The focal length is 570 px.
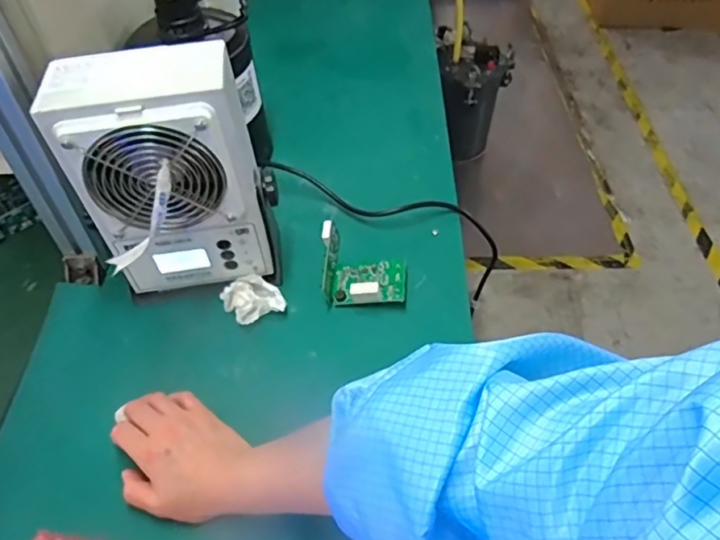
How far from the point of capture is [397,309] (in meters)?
0.600

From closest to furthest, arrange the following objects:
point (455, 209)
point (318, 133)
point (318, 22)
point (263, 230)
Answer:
point (263, 230), point (455, 209), point (318, 133), point (318, 22)

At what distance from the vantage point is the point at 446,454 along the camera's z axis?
27.0cm

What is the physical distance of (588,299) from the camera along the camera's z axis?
163.9 cm

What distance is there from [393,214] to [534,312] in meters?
1.049

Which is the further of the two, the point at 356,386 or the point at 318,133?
the point at 318,133

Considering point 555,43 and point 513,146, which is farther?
point 555,43

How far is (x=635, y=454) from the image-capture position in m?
0.206

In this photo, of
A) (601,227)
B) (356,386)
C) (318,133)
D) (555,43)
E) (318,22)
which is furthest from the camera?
(555,43)

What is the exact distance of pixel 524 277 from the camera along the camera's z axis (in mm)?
1700

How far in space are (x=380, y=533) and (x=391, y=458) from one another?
0.039m

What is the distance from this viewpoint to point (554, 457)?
8.70 inches

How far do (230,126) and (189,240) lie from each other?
14.3 cm

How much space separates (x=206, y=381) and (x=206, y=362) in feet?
0.069

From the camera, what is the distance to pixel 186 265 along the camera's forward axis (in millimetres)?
594

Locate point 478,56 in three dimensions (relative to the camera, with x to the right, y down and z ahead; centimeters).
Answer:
(38.7, -70.0, 185.8)

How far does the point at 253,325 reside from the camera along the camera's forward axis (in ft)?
1.938

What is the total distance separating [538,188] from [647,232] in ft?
1.210

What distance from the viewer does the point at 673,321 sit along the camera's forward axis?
5.275 ft

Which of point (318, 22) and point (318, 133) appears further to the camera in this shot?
point (318, 22)

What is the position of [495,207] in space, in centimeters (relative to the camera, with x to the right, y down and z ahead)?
(48.1, -22.2, 201.7)

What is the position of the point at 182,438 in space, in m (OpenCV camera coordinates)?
(-0.151, 0.143, 0.483)

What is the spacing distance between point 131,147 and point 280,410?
0.270m
